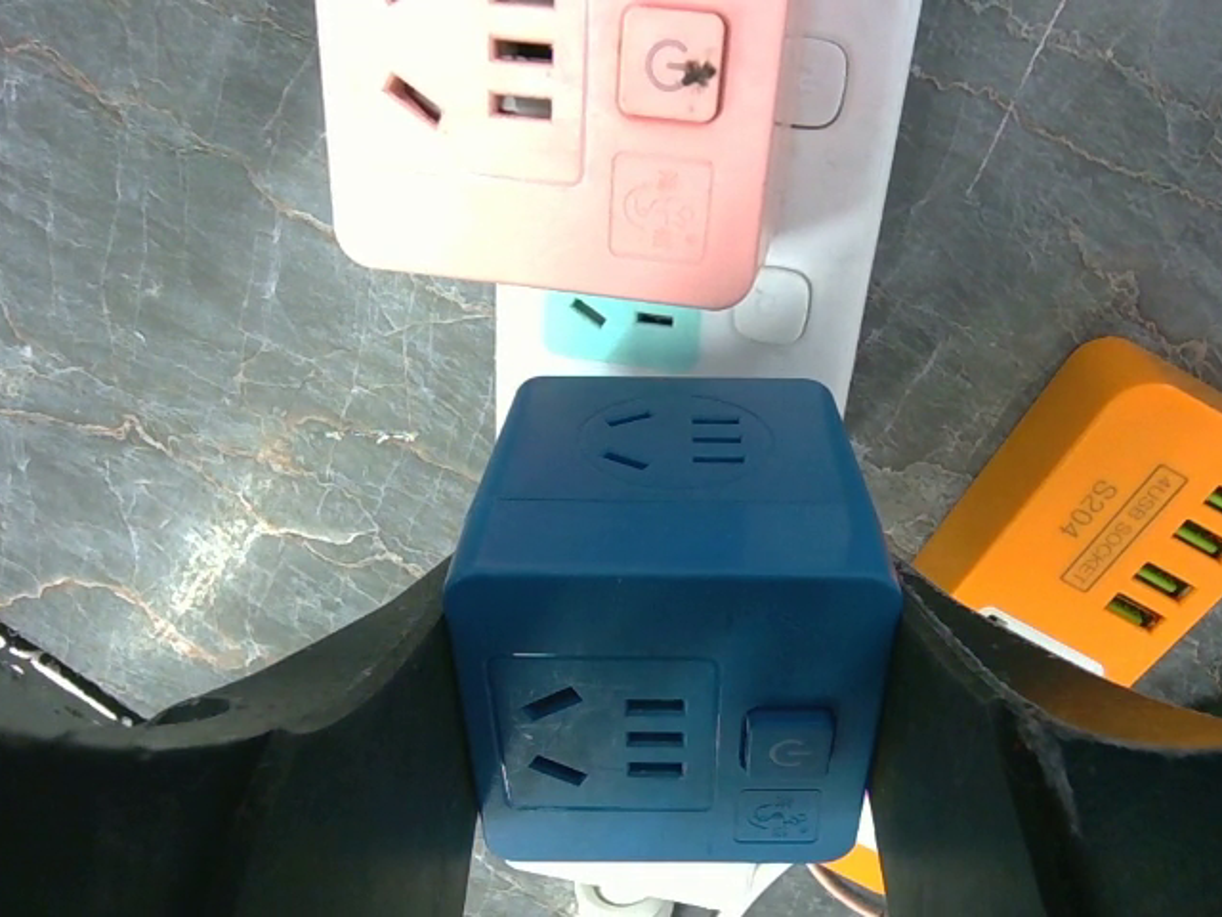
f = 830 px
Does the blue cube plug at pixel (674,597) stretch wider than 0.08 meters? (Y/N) N
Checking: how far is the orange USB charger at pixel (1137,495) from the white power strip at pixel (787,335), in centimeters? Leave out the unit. 8.1
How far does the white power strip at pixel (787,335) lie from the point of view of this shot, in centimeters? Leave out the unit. 16.9
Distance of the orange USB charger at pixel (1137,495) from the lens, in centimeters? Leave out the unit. 17.3
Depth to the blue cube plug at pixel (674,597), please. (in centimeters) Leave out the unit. 10.5
